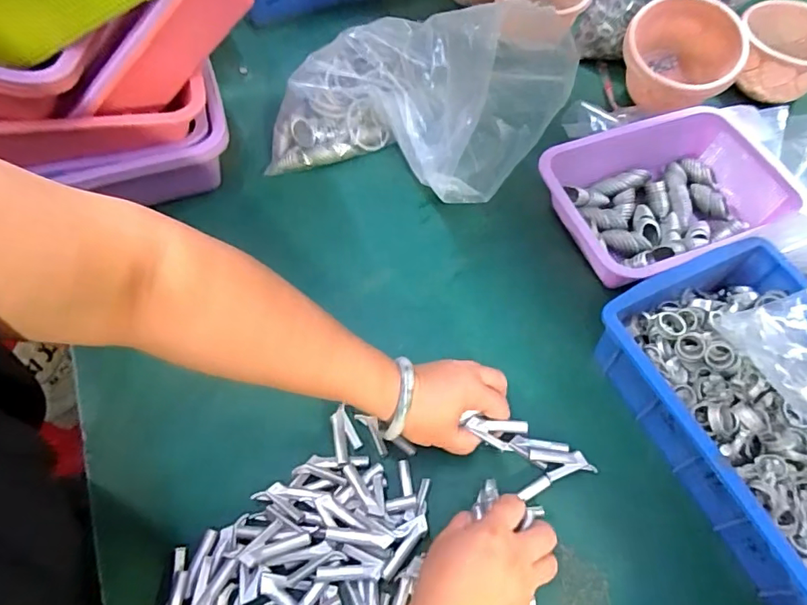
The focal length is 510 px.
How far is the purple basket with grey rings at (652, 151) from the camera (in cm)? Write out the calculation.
Endpoints: (564, 229), (760, 144)
True span: about 25.2 cm
Span in the image = sqrt((760 - 564)^2 + (229 - 144)^2) = 214 px
Depth = focal length * true span / span in the image = 510 * 25.2 / 214 = 60.1 cm
